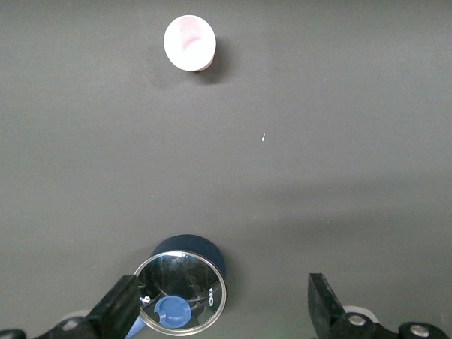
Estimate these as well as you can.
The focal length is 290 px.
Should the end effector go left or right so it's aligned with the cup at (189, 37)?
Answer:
left
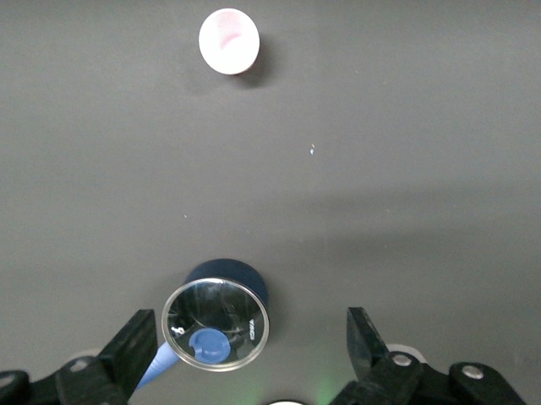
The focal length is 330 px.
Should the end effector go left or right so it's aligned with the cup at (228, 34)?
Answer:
left
